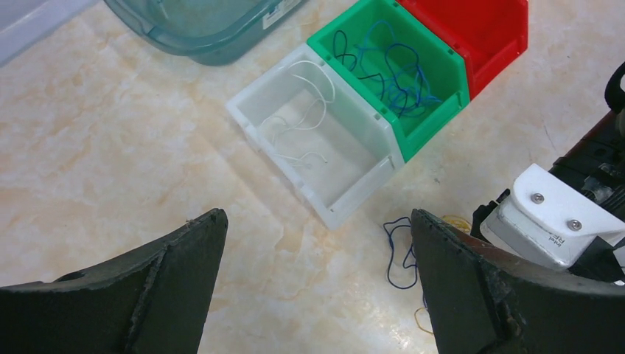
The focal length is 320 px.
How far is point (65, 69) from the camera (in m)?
0.444
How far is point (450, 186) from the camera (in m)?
0.407
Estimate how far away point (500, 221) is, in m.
0.172
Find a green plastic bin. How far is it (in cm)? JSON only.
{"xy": [441, 63], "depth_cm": 37.8}
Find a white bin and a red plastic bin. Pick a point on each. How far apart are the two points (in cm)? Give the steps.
White bin: at (352, 141), depth ≈ 41.8 cm
Red plastic bin: at (480, 26), depth ≈ 43.7 cm
Difference in the image plane ≈ 24.3 cm
Depth difference = 43.7 − 41.8 = 1.9 cm
Straight-line distance = √(difference in the image plane² + depth difference²) = √(24.3² + 1.9²) = 24.4 cm
